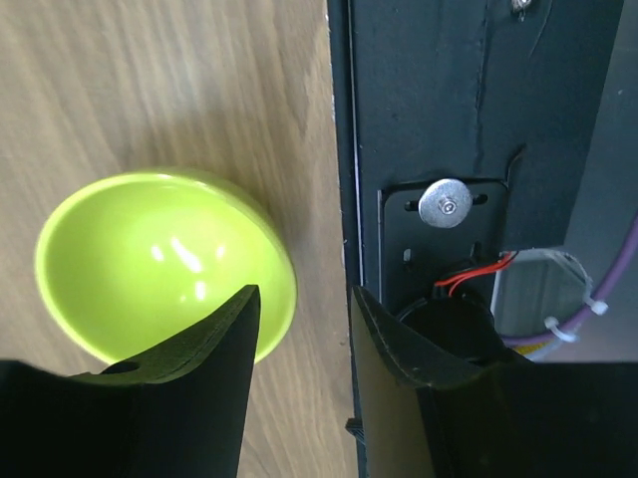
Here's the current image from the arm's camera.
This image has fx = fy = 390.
Euclidean distance to the lime green bowl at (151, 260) from fingertips (cm): 10.6
